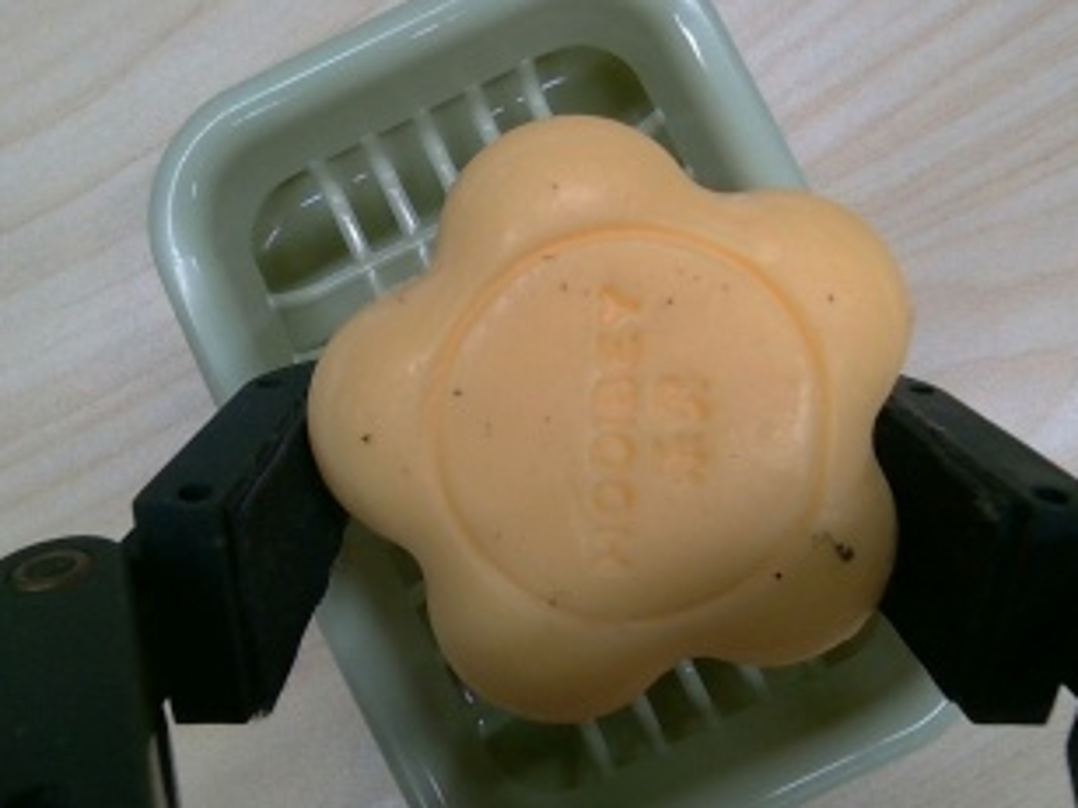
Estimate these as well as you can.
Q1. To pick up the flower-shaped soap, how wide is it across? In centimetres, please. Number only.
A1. 5.9

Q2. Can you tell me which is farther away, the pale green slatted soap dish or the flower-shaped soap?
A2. pale green slatted soap dish

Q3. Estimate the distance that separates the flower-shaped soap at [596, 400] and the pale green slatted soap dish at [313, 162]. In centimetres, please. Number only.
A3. 6.7

